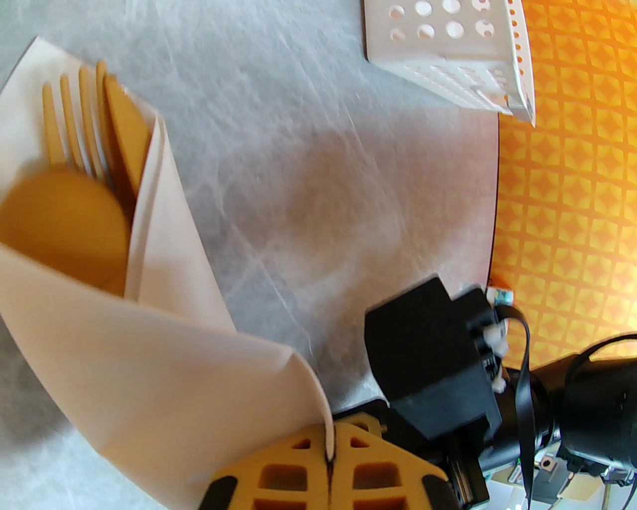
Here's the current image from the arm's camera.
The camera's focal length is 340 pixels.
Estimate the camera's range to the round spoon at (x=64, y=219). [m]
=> That's 0.061 metres.
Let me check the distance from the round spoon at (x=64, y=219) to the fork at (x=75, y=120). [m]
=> Around 0.027 metres.
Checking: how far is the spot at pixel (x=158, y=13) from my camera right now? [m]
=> Somewhere near 0.070 metres.
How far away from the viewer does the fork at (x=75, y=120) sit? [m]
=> It's 0.062 metres away.
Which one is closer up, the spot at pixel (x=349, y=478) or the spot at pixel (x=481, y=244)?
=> The spot at pixel (x=349, y=478) is the nearer one.
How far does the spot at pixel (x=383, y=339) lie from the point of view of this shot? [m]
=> The spot at pixel (x=383, y=339) sits about 0.106 metres away.
